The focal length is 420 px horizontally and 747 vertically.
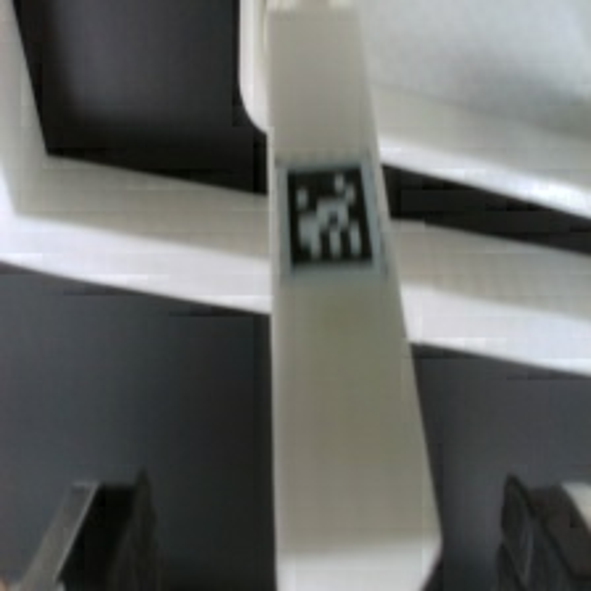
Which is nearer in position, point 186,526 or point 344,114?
point 344,114

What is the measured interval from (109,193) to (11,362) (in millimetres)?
145

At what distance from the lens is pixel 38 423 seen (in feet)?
1.051

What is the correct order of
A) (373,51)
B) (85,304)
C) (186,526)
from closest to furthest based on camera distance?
(373,51) < (85,304) < (186,526)

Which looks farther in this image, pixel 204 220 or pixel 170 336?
pixel 170 336

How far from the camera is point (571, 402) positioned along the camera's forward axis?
26.8 centimetres

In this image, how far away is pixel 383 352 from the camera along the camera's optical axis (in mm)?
93

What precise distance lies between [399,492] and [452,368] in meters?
0.197

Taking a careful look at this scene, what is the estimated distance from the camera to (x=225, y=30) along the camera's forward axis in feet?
0.622

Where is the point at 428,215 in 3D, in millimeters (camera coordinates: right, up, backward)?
(68, 22, -219)

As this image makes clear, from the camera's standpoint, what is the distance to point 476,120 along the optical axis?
0.640 feet

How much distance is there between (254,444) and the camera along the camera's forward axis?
31.1cm

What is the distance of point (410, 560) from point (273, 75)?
0.280ft

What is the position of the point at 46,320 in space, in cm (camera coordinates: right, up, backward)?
(-16.7, -1.1, -27.5)

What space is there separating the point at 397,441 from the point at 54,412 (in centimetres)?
30.8

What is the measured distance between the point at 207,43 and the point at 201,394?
0.483ft

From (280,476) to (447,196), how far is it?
0.160 meters

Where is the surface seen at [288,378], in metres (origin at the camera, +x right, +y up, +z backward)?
(-0.002, -0.011, -0.091)

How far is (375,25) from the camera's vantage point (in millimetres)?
182

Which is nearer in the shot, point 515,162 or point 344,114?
point 344,114

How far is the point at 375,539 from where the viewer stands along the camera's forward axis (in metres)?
0.079

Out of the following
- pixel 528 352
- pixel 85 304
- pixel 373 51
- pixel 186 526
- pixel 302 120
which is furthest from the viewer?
pixel 186 526

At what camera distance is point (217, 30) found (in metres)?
0.190
